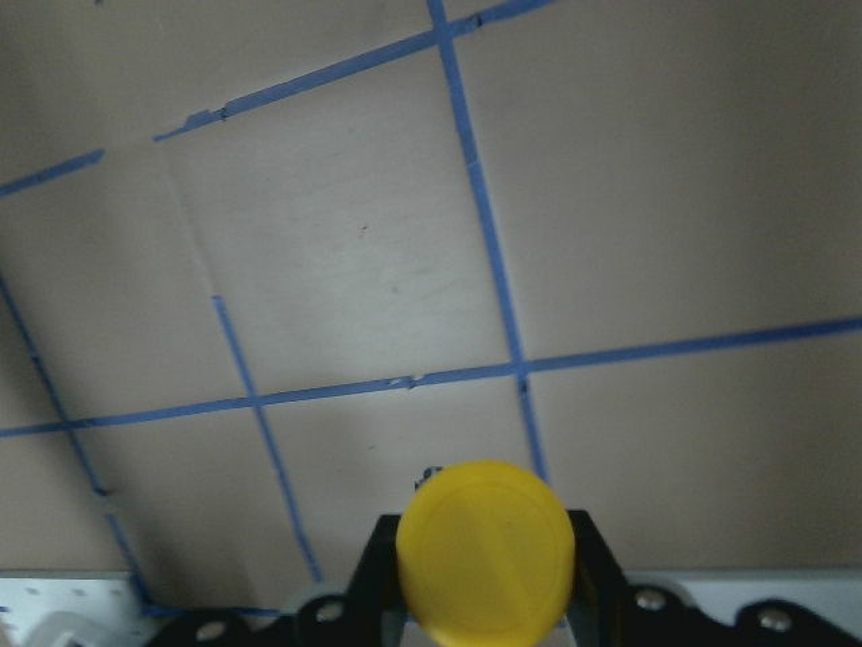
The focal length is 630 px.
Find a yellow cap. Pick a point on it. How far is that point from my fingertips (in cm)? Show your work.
Where the fingertips would meet: pixel (479, 549), depth ≈ 16.0 cm
Yellow cap: pixel (486, 538), depth ≈ 13.8 cm
Ahead = object depth − fingertip depth = 13.8 − 16.0 = -2.2 cm
Right of the fingertips ≈ 0.0 cm
Down from the fingertips ≈ -1.0 cm
Distance = √(ahead² + right² + down²) = √((-2.2)² + 0.0² + (-1.0)²) = 2.4 cm
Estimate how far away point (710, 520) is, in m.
0.441
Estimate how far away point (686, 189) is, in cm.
40.2
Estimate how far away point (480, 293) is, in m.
0.437
